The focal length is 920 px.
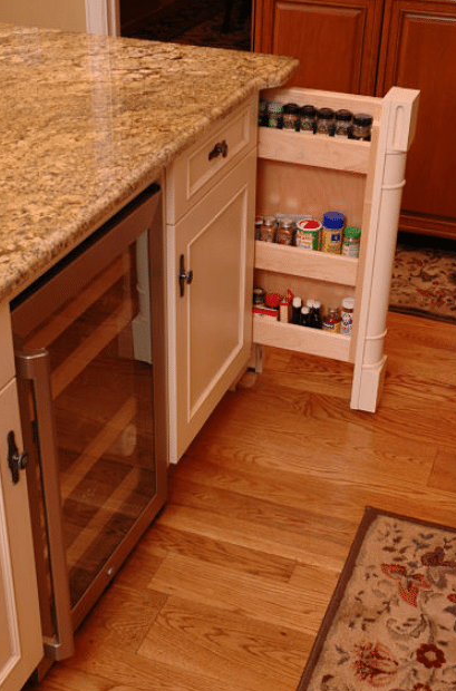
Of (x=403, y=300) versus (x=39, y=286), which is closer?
(x=39, y=286)

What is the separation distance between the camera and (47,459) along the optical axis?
4.71ft

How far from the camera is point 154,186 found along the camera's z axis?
1.70 m

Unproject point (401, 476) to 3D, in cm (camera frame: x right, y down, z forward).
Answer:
(43, 32, 227)

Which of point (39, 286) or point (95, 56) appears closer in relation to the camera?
point (39, 286)

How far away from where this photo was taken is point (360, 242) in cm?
225

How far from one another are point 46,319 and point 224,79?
0.88 meters

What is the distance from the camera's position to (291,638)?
1833 mm

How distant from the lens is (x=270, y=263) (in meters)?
2.37

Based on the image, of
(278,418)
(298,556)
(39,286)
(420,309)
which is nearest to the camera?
(39,286)

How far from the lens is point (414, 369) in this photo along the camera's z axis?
2672 mm

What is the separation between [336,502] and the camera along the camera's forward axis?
2.19 meters

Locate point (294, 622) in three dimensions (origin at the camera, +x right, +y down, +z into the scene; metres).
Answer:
(0.14, 0.56, 1.87)

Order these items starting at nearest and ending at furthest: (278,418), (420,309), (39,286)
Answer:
(39,286)
(278,418)
(420,309)

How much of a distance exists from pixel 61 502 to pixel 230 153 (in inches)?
35.1

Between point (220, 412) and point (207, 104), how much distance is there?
92cm

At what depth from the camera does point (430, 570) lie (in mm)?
1988

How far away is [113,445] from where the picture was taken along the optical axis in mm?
1767

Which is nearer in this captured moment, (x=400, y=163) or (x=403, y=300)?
(x=400, y=163)

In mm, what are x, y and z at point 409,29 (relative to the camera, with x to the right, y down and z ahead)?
(576, -1001, 2901)

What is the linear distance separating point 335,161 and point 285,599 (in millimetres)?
1009

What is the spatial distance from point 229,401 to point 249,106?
0.83 m

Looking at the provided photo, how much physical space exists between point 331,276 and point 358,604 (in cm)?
82
